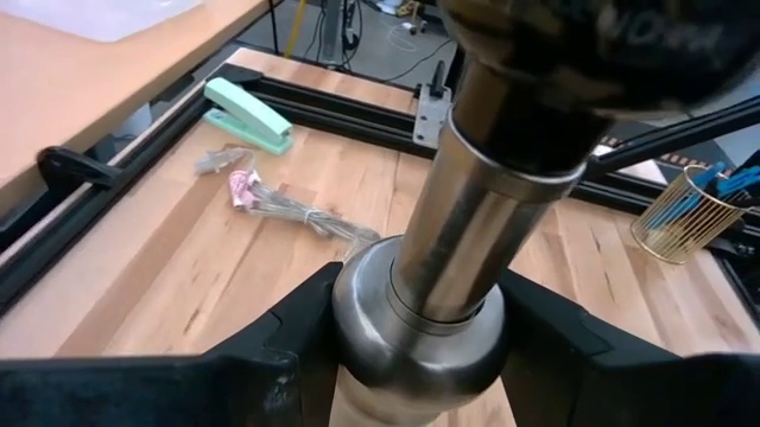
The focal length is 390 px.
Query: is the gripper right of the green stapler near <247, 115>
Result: yes
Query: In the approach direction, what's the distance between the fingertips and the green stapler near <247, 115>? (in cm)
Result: Roughly 33.2 cm.
